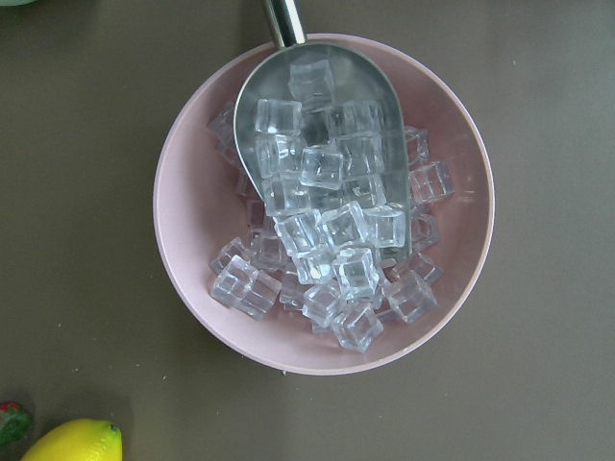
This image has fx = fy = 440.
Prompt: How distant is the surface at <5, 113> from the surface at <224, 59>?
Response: About 18.9 centimeters.

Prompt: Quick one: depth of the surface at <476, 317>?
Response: I'd estimate 35.2 centimeters.

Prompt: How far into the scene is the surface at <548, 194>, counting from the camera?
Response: I'd say 34.8 centimeters.

